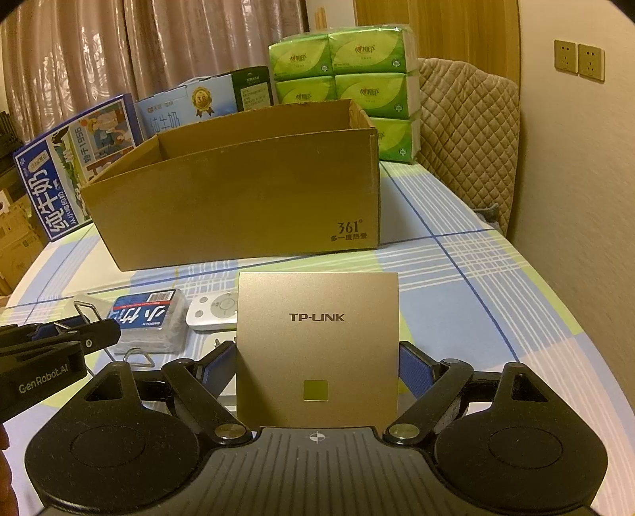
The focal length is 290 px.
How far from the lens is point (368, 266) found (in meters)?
0.29

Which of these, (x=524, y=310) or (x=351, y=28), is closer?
(x=524, y=310)

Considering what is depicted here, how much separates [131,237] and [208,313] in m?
0.15

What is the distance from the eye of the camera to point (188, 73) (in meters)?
1.11

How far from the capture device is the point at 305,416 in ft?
0.41

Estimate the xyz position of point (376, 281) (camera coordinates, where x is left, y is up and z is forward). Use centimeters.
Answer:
(-2.8, -0.3, 13.8)

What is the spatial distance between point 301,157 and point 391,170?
0.27 meters

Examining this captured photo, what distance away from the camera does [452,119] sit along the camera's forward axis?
0.59 m

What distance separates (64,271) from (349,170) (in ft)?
1.53

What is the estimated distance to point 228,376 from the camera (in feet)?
0.39

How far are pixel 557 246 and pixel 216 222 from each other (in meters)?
0.84

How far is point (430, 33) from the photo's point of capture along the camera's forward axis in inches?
19.47

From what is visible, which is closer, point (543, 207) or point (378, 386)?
point (378, 386)

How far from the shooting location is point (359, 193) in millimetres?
266

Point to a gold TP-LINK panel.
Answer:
[318,318]

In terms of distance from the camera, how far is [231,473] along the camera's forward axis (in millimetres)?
44

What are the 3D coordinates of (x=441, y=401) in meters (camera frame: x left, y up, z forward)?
(-0.033, -0.033, 0.068)

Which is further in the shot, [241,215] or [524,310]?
[241,215]
